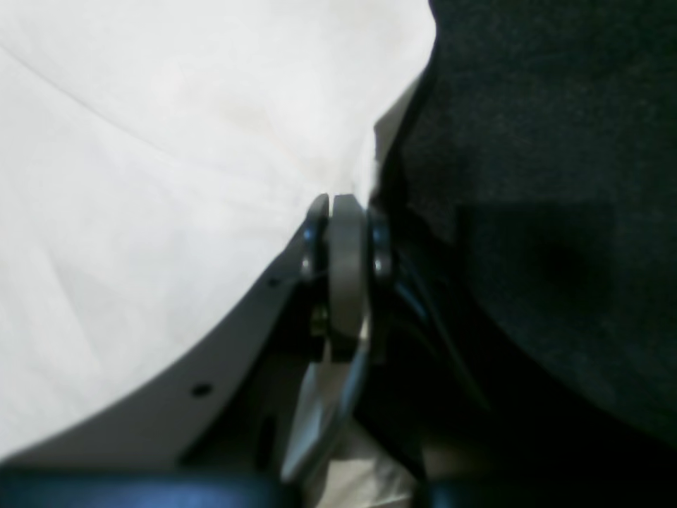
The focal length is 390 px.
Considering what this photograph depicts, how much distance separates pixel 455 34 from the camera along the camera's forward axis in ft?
0.36

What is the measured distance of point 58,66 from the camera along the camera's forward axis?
0.16 metres

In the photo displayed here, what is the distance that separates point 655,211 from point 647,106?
0.03m

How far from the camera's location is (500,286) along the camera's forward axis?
0.397 feet

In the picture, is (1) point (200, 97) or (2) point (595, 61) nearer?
(2) point (595, 61)

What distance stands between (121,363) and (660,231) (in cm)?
21.0

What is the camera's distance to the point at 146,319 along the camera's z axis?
169mm

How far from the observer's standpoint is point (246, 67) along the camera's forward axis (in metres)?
0.13

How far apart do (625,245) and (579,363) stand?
0.04 metres

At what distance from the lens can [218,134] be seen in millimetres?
141

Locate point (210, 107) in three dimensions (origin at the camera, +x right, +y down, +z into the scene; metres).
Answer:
(-0.045, -0.052, 0.140)

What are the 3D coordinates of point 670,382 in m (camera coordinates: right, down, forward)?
(0.100, 0.039, 0.111)

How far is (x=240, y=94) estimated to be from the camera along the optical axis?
0.444 ft

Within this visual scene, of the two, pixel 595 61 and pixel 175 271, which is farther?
pixel 175 271

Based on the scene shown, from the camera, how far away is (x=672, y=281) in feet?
0.35

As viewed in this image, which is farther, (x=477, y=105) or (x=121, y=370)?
(x=121, y=370)

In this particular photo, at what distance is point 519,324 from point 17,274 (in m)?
0.22

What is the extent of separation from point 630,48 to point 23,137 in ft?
0.73

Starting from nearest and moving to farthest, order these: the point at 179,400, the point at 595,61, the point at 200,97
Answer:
the point at 179,400, the point at 595,61, the point at 200,97

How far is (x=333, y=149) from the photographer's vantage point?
0.12 m

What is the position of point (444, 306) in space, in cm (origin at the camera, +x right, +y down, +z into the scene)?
(2.1, 1.0, 7.4)

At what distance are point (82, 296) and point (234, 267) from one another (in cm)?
8.1

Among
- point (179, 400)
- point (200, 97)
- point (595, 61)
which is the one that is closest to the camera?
point (179, 400)
